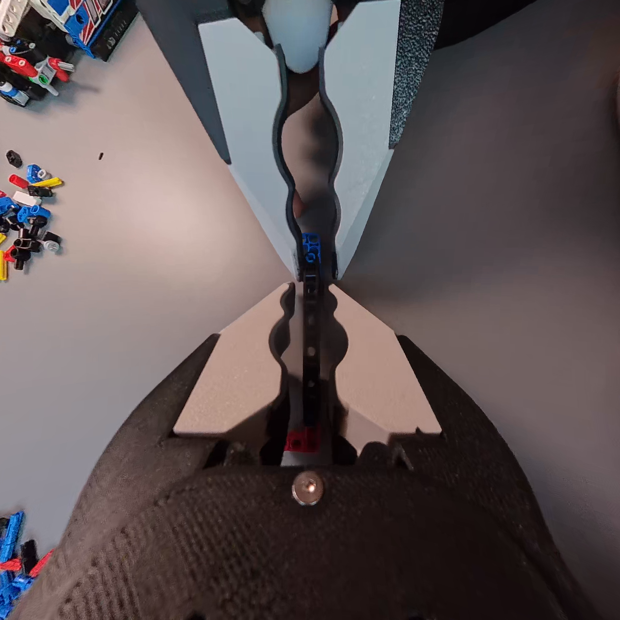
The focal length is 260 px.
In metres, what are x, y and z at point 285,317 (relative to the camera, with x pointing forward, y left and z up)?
(0.105, 0.010, -0.003)

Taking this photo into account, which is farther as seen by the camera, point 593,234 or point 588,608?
point 593,234

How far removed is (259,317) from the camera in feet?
0.34

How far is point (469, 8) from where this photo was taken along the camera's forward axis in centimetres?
16.2

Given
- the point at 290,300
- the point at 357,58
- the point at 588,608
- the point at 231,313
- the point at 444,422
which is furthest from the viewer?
the point at 231,313

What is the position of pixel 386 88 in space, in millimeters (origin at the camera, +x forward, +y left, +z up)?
(94, -28, 80)

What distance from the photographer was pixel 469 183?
0.510ft

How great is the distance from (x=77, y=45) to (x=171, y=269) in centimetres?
22.7

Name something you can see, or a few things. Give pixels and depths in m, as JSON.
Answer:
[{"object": "long black lego beam", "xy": [311, 349], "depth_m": 0.134}, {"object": "partly built model", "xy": [40, 50], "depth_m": 0.204}, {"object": "grey table", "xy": [151, 235], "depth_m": 0.184}]

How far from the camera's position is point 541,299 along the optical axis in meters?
0.14

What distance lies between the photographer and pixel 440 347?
0.14 m

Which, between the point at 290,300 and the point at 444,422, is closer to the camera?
the point at 444,422

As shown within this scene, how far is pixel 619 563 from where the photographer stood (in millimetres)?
112

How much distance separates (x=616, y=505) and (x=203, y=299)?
23.3cm

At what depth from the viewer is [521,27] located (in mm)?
169

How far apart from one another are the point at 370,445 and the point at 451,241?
0.13m

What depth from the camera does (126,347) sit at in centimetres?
17.0

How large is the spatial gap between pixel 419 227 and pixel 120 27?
30.5 cm
